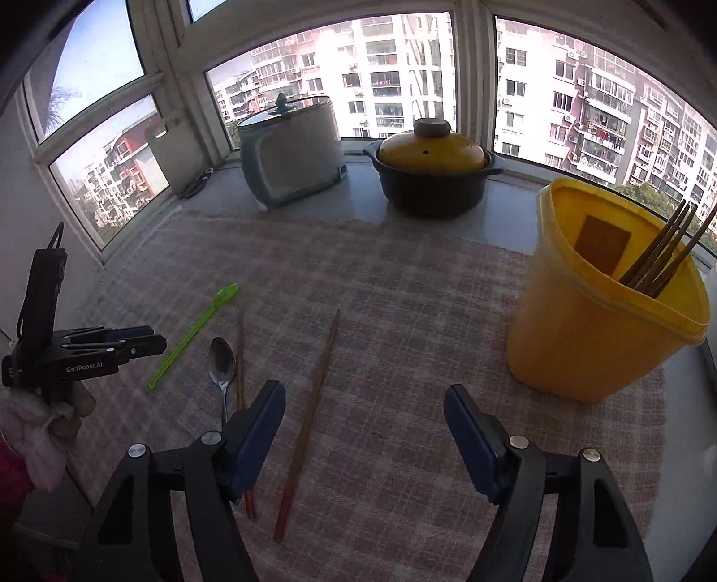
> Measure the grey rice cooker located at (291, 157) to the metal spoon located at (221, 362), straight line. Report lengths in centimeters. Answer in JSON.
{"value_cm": 31.1}
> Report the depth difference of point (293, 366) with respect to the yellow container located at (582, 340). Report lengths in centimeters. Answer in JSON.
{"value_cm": 12.4}
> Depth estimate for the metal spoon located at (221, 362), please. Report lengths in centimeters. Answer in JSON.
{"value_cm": 25.1}
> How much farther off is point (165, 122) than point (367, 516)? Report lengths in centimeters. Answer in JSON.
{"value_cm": 29.6}
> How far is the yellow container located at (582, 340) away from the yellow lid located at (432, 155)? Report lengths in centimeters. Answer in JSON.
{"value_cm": 26.0}
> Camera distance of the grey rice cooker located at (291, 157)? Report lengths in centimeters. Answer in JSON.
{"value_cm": 36.6}
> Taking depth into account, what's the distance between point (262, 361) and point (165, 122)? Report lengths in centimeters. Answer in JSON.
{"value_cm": 72.0}
